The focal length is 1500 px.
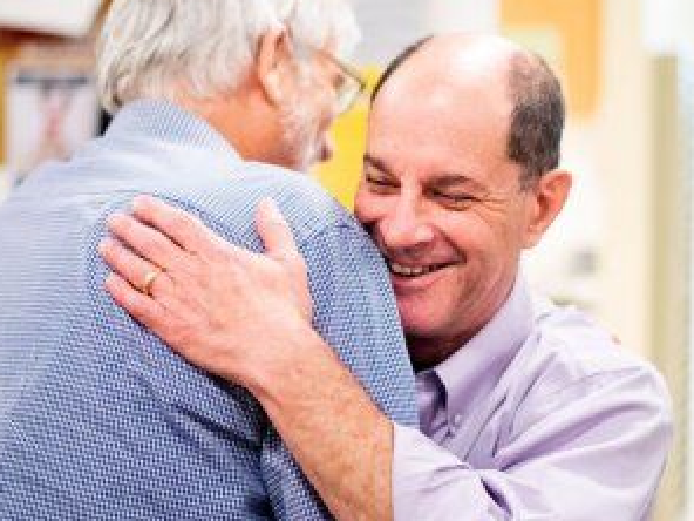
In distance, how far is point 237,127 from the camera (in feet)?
5.16

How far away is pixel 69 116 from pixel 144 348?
183cm

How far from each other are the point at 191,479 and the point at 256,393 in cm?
9

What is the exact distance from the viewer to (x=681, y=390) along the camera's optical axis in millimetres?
4702

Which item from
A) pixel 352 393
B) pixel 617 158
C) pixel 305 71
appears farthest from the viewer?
pixel 617 158

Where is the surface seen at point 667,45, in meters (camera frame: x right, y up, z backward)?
(1.05, 0.71, -4.89)

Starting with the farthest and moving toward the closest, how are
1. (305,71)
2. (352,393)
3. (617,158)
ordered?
1. (617,158)
2. (305,71)
3. (352,393)

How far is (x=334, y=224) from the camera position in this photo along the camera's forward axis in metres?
1.38

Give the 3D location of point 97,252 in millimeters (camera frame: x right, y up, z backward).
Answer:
(-226, 8, -1364)

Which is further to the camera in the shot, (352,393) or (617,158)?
(617,158)

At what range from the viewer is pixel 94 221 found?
4.56 ft

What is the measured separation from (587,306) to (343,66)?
3.18 m

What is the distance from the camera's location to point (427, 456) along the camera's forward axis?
1.30 metres

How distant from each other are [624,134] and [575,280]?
499 mm

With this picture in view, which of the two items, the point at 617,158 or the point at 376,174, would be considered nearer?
the point at 376,174

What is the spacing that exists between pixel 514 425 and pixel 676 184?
3254 mm

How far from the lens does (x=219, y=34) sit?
1.52 meters

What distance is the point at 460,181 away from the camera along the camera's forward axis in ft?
4.84

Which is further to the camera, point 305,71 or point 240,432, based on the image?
point 305,71

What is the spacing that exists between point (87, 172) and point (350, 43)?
38 centimetres

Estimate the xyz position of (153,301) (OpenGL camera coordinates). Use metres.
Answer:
(-0.17, -0.04, -1.32)

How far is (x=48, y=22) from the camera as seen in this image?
305 centimetres

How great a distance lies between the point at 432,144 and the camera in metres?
1.47
